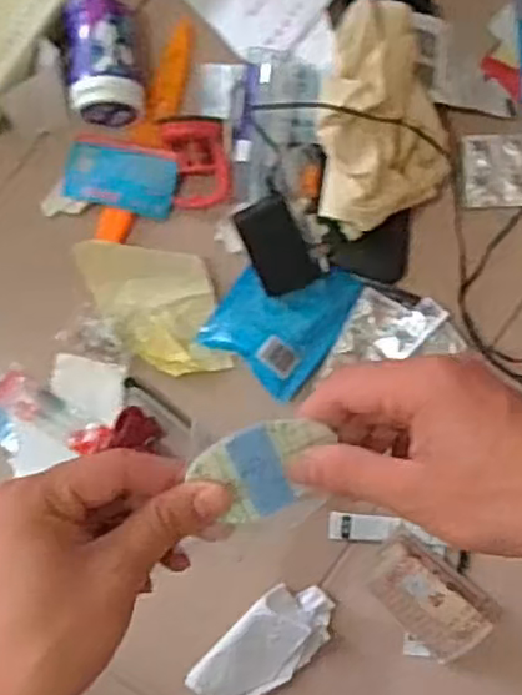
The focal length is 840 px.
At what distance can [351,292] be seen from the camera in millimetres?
702

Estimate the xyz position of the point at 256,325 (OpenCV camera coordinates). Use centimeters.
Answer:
(-0.2, -1.6, 68.9)

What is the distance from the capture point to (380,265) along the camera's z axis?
0.71 m

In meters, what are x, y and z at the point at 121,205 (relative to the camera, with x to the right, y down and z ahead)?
(-0.108, -0.109, 0.718)

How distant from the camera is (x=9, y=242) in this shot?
2.382 feet

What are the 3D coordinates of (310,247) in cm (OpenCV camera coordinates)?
(4.0, -7.7, 69.0)

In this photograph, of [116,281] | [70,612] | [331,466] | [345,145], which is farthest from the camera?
[116,281]

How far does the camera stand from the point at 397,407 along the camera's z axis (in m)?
0.33

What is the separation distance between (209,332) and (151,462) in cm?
35.1

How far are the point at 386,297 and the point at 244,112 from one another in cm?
17.6

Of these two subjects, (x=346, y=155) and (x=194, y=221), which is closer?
(x=346, y=155)

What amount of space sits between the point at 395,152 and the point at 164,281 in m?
0.20

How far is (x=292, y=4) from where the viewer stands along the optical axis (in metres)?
0.70

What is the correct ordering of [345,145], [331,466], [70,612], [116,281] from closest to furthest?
[70,612] < [331,466] < [345,145] < [116,281]

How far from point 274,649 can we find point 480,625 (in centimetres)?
16.5

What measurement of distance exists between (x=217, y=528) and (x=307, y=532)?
33.3 cm

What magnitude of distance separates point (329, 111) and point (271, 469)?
0.35 metres

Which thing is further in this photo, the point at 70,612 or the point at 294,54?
the point at 294,54

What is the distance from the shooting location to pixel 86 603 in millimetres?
319

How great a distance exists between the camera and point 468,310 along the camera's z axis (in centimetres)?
70.0

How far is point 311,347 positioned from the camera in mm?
682

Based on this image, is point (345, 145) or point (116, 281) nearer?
point (345, 145)

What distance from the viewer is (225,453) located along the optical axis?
1.170 ft
